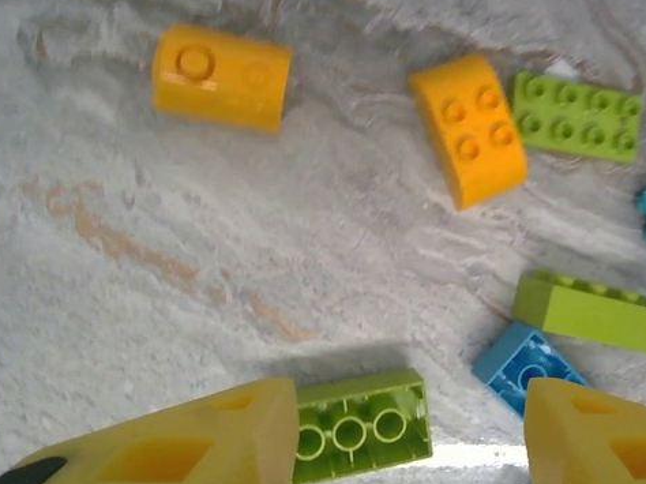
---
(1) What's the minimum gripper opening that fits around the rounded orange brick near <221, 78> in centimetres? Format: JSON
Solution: {"answer_cm": 3.2}
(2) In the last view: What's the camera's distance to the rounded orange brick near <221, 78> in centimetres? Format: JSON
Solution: {"answer_cm": 18.9}
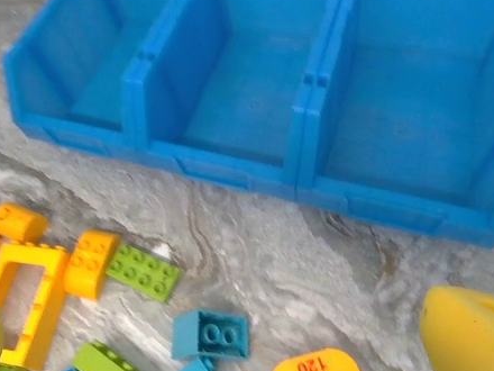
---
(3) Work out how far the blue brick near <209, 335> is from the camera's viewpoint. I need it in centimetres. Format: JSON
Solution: {"answer_cm": 33.9}
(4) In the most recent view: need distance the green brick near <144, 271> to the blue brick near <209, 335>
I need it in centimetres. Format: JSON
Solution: {"answer_cm": 8.5}
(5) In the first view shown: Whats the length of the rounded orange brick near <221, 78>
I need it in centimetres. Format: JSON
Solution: {"answer_cm": 4.6}
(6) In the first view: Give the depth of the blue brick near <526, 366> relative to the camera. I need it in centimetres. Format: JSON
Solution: {"answer_cm": 22.2}
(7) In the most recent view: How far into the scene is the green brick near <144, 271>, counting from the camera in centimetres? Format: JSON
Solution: {"answer_cm": 39.1}
